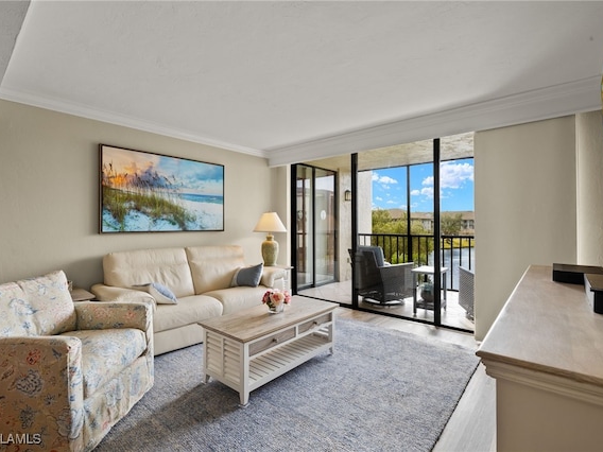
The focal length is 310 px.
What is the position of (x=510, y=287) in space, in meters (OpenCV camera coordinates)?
(2.04, 0.60, 2.95)

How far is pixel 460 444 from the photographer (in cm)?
168

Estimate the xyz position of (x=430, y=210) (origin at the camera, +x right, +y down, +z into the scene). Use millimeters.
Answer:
(1571, -186, 3685)

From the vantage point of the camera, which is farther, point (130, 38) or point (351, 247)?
point (351, 247)

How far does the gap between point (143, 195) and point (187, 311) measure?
59.5 inches

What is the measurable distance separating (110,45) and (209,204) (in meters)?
2.32

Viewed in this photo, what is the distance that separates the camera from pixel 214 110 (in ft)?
10.5

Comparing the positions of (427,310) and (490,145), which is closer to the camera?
(490,145)

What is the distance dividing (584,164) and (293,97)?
8.67 feet

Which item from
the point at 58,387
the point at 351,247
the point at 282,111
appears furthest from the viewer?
the point at 351,247

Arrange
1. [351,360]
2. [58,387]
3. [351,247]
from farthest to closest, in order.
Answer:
1. [351,247]
2. [351,360]
3. [58,387]

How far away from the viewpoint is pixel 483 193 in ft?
10.1

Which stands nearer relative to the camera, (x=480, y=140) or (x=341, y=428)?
(x=341, y=428)

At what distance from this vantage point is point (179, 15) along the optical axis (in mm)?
1736

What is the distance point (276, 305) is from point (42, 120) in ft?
9.07

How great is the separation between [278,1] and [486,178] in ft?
8.39

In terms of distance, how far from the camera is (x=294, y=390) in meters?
2.20

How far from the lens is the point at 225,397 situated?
2131mm

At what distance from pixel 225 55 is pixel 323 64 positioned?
0.70 m

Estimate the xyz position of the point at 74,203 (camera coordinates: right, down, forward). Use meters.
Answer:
(-2.26, -0.23, 3.11)

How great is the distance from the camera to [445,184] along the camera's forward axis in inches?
141

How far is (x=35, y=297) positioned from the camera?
204 cm

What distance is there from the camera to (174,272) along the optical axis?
353cm
